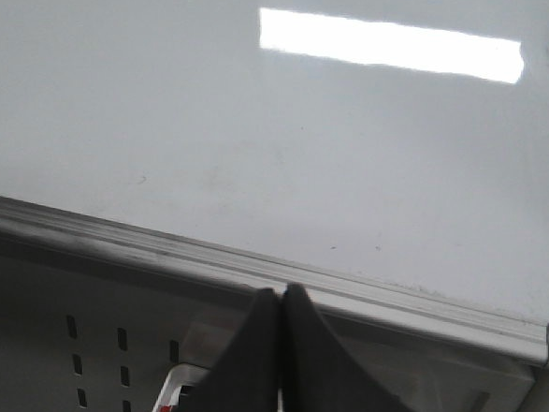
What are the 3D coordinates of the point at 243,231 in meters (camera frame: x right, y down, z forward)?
(-0.016, 0.013, 0.238)

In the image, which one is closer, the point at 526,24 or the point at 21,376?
the point at 526,24

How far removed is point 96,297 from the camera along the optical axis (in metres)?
0.324

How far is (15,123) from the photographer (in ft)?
0.841

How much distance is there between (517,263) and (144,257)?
0.188m

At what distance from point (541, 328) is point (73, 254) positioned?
9.63 inches

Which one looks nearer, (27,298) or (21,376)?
(27,298)

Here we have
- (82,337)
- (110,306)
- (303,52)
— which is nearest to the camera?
(303,52)

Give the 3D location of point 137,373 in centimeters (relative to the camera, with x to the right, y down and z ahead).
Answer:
(-10.7, 13.1, 36.8)

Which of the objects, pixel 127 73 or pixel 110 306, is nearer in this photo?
pixel 127 73

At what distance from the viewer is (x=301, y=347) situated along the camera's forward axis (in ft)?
0.278

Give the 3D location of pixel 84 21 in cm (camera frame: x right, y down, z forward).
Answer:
(-10.8, -10.5, 26.3)

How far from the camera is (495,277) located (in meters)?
0.228

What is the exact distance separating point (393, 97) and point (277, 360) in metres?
0.193

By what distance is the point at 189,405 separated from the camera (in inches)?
2.68

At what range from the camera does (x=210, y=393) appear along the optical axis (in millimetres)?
71

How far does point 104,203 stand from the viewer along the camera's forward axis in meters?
0.245

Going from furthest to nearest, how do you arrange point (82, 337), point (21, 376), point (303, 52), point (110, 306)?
1. point (21, 376)
2. point (82, 337)
3. point (110, 306)
4. point (303, 52)

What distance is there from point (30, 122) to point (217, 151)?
106mm

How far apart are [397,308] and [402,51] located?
0.137m

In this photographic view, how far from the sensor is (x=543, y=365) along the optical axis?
0.775ft

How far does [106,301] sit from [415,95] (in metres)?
0.245

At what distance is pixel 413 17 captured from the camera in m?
0.251
